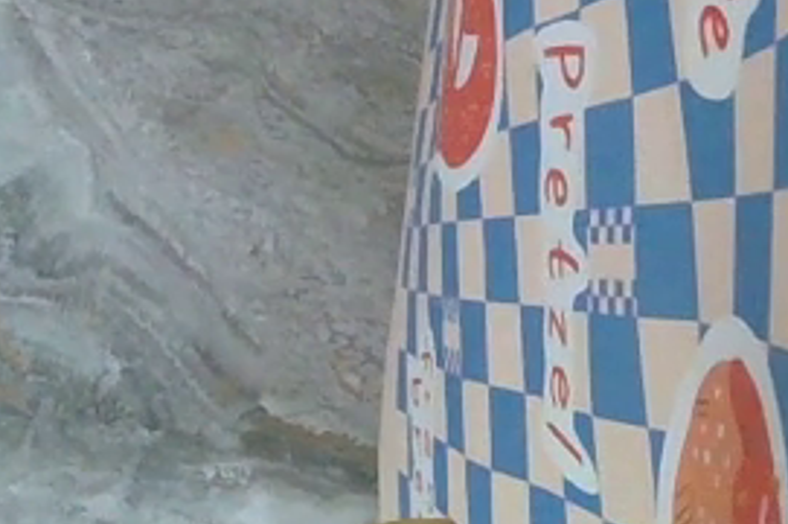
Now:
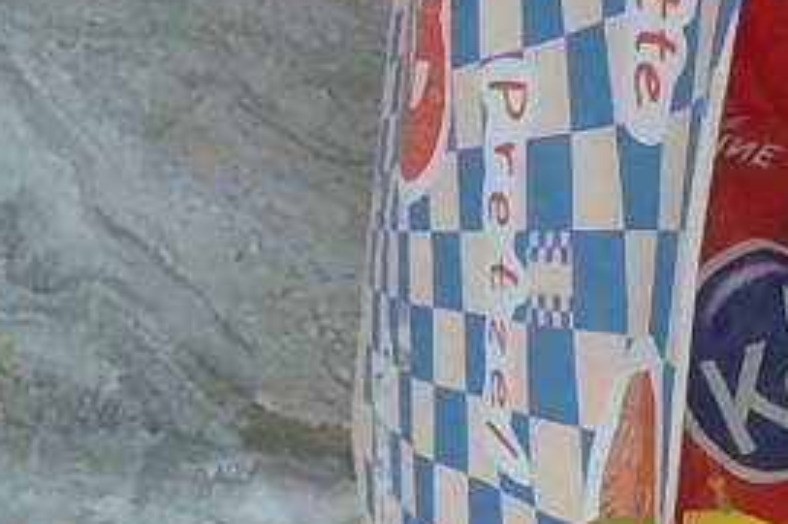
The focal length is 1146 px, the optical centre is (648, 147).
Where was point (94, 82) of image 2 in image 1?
[117, 62]
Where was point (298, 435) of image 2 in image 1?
[301, 442]
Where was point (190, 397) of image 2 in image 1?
[193, 396]
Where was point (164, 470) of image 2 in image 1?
[160, 469]
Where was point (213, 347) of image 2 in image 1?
[220, 346]
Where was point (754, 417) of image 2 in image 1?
out of view
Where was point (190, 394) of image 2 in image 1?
[193, 393]
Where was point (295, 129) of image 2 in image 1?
[320, 125]
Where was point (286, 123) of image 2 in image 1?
[312, 118]
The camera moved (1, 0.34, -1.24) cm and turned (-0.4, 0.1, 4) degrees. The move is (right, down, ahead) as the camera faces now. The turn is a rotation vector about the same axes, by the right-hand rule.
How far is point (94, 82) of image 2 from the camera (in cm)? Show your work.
In image 1: (117, 62)
Lens distortion: small
With the camera's turn undone = (117, 62) rotated by (0.4, -0.1, -4) degrees = (109, 91)
Parallax in x = 109 − 94 = 15 px
Pixels from centre = 109 − 648 = -539 px
Depth = (focal length × move right − pixels from centre × move ahead) ÷ parallax = (1146 × 1 − (-539) × (-1.24)) ÷ 15 = (1146 − 668.36) ÷ 15 = 477.64 ÷ 15 = 31.8 cm
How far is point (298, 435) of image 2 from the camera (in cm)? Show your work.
In image 1: (301, 442)
Lens distortion: small
With the camera's turn undone = (301, 442) rotated by (0.4, -0.1, -4) degrees = (321, 457)
Parallax in x = 321 − 298 = 23 px
Pixels from centre = 321 − 648 = -327 px
Depth = (focal length × move right − pixels from centre × move ahead) ÷ parallax = (1146 × 1 − (-327) × (-1.24)) ÷ 23 = (1146 − 405.48) ÷ 23 = 740.52 ÷ 23 = 32.2 cm
